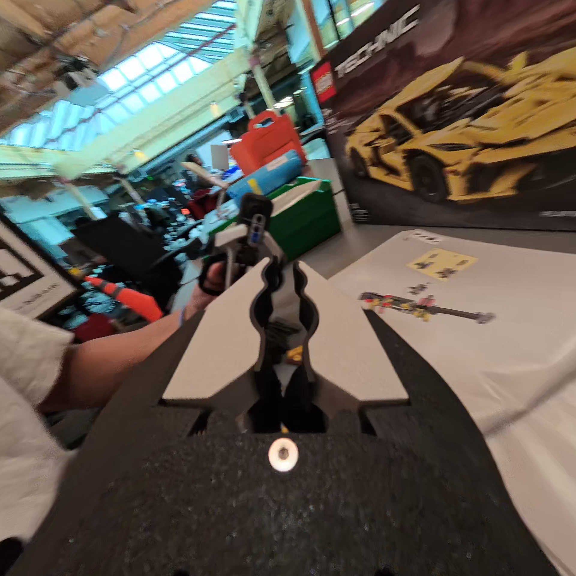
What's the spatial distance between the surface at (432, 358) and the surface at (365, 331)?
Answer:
about 16.0 centimeters
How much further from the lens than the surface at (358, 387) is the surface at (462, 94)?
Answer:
about 17.8 centimeters
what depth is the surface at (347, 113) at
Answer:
about 35.9 centimeters
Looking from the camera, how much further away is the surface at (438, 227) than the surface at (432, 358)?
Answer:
about 15.4 centimeters
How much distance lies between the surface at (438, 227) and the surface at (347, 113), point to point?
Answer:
about 21.7 centimeters
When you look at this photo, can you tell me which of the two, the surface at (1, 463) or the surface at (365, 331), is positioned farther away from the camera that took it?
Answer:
the surface at (1, 463)
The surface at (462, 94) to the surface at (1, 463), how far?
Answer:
about 56.8 centimeters
